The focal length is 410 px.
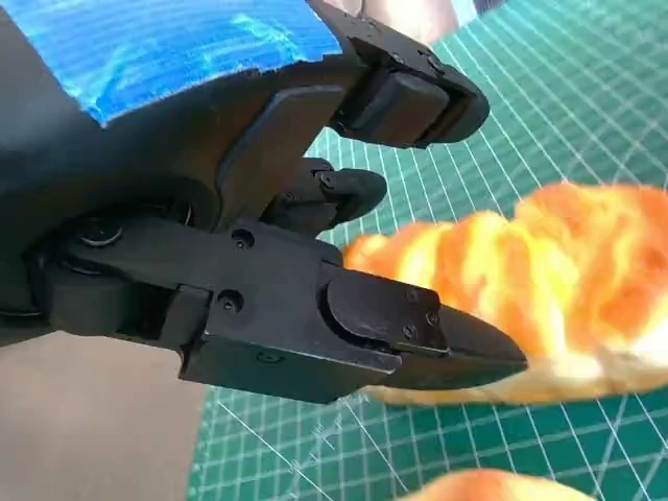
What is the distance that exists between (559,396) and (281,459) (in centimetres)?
10.4

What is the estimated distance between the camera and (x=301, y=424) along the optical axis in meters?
0.164

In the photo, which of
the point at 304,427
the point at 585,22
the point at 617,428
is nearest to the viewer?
the point at 617,428

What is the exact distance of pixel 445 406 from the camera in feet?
0.452

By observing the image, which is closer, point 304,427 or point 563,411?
point 563,411

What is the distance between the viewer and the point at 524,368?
0.354 feet

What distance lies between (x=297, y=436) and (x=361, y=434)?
2.9cm

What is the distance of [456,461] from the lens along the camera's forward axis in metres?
0.125

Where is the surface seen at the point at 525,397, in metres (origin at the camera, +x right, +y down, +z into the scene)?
(0.057, 0.042, 0.119)

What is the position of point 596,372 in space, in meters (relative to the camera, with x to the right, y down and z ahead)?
(0.068, 0.031, 0.105)

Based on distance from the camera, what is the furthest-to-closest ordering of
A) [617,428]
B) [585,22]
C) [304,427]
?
[585,22] > [304,427] > [617,428]

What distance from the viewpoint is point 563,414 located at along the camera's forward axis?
0.386 ft

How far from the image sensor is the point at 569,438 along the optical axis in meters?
0.114

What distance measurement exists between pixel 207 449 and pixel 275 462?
0.042 metres

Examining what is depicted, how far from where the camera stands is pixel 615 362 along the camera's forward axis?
100 millimetres

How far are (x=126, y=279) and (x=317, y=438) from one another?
0.118 metres

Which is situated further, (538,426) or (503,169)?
(503,169)

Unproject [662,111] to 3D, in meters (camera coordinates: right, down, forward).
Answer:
(0.133, -0.057, 0.163)

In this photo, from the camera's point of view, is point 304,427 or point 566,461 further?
point 304,427

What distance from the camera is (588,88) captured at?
19.3cm

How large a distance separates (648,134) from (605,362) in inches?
4.35

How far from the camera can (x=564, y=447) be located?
0.371 feet
